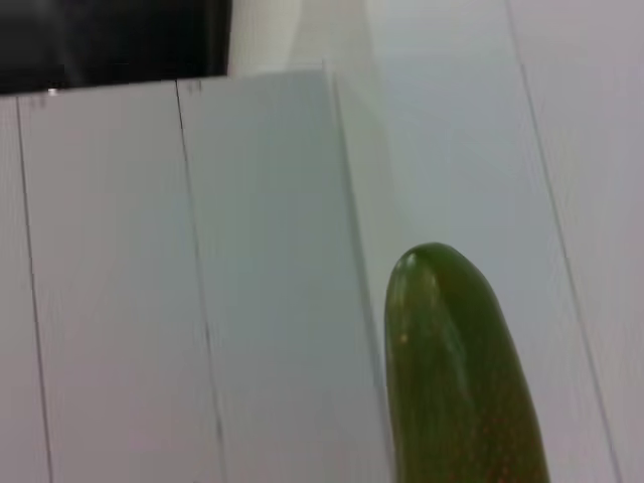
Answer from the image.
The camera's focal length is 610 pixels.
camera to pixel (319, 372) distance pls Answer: Roughly 1.30 m.
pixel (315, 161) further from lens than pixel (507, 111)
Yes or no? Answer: Yes.
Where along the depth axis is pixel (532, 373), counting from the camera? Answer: Roughly 0.67 m.
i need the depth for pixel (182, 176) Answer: Roughly 1.36 m.
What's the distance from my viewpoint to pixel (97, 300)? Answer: Roughly 1.31 m.
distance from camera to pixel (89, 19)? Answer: Roughly 3.91 m.
